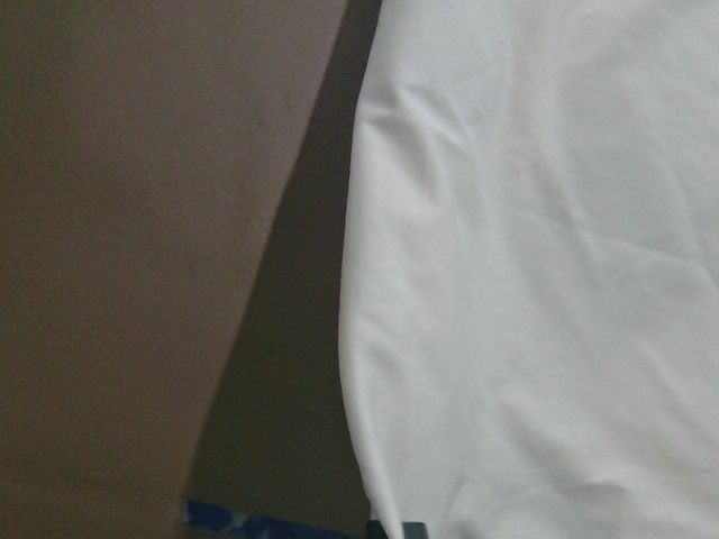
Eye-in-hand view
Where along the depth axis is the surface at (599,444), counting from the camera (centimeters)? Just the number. 23.9
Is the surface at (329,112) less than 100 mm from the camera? no
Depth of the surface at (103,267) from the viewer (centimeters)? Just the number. 19.6
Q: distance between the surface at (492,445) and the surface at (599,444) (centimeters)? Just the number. 5.6
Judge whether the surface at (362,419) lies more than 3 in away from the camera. yes
